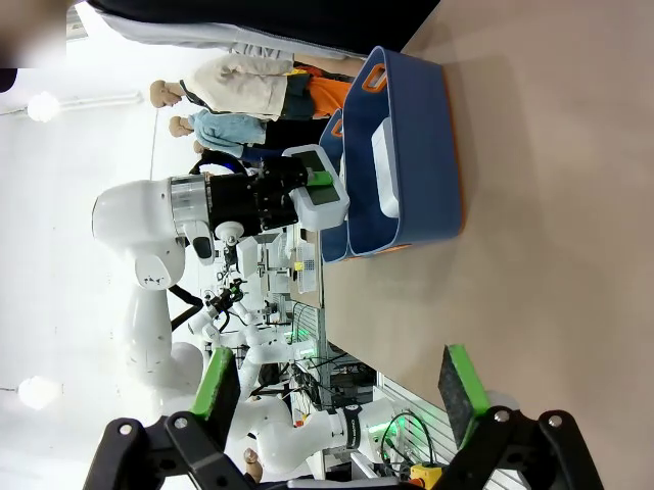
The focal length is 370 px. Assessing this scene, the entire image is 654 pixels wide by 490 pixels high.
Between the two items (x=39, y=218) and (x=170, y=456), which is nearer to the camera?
(x=170, y=456)

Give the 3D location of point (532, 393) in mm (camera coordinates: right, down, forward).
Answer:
(205, 142, 313)

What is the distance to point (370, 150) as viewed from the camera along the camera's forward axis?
2.016 ft

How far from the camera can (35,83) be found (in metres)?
3.06

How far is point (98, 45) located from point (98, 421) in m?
4.56

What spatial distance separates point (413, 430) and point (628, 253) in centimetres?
80.7

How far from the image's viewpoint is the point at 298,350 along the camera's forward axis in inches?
81.16

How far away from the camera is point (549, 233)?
30.2cm

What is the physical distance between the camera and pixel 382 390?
41.94 inches

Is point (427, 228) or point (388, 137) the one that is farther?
point (388, 137)

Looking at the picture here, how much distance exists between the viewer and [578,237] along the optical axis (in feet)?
0.88

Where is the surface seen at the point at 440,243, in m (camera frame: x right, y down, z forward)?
(0.158, -0.012, 0.502)

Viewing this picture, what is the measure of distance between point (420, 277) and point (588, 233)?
32.2 centimetres

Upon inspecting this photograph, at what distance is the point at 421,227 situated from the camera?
420mm

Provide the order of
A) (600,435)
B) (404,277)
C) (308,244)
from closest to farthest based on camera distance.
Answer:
(600,435) → (404,277) → (308,244)

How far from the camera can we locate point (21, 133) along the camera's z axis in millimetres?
3404

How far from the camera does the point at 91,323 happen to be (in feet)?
12.77

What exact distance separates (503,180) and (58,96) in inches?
200.67

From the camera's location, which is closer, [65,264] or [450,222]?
[450,222]

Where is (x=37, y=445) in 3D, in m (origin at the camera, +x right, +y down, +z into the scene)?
(-4.005, 2.671, 3.424)

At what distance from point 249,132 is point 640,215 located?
2441 mm

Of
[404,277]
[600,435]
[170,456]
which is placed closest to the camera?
[170,456]

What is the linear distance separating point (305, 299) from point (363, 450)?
133.4 centimetres
